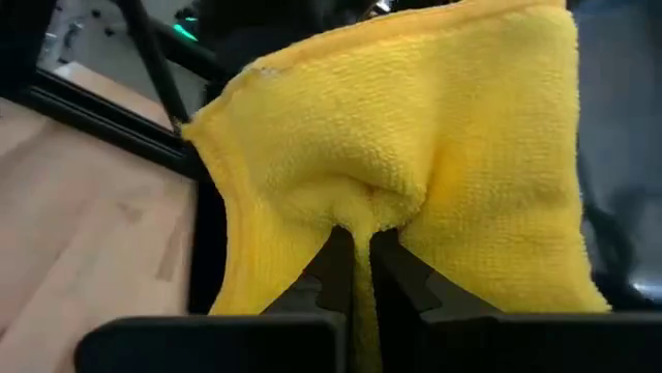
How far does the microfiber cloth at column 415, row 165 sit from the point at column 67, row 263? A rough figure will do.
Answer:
roughly 30 cm
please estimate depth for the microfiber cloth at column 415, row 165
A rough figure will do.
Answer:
10 cm, roughly.
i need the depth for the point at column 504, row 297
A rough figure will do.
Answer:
Around 9 cm.
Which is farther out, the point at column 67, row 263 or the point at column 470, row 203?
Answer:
The point at column 67, row 263.
